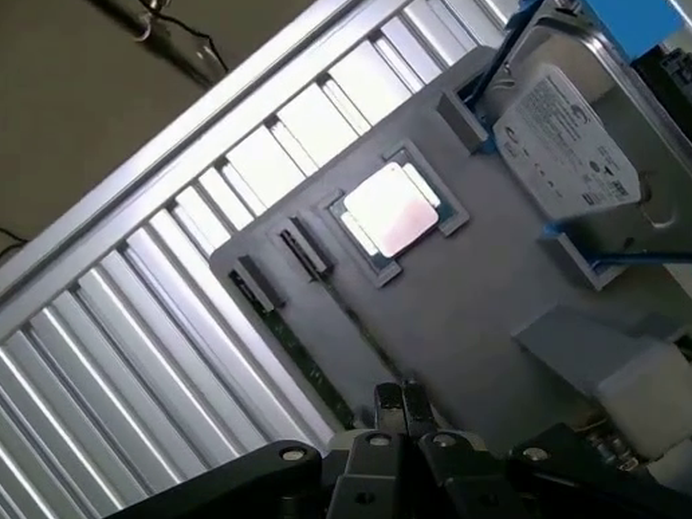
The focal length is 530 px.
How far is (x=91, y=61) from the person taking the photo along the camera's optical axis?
1186 millimetres

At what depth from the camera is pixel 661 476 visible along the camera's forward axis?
0.30 metres

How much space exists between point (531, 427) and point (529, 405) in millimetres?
12

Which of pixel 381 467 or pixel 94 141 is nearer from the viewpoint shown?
pixel 381 467

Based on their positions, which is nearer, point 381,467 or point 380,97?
point 381,467

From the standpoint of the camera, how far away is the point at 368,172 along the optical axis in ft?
0.98

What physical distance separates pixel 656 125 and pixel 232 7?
1.16 m

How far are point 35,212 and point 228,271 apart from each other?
1109 mm

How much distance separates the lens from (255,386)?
1.043 feet

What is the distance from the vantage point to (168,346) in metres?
0.32

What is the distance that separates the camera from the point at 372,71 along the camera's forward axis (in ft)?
1.01

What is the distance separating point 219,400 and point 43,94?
116.6 cm

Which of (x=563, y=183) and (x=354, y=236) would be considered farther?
(x=354, y=236)

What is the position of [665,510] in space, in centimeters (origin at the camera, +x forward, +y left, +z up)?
(8.2, -5.1, -4.0)

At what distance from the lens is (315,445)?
316 millimetres

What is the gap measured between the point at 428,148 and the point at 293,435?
186 millimetres

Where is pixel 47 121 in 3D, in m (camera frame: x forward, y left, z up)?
(1.199, 0.677, 0.314)

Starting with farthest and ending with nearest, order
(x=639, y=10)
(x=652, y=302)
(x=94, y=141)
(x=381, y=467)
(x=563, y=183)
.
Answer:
(x=94, y=141)
(x=652, y=302)
(x=563, y=183)
(x=639, y=10)
(x=381, y=467)

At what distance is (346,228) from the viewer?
29.4cm

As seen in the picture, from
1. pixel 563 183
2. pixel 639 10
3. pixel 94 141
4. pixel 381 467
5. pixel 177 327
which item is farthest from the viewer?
pixel 94 141

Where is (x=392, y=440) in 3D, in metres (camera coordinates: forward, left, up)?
(0.114, -0.010, -0.039)

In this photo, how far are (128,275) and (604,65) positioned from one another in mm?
279

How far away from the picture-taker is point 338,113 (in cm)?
31.0
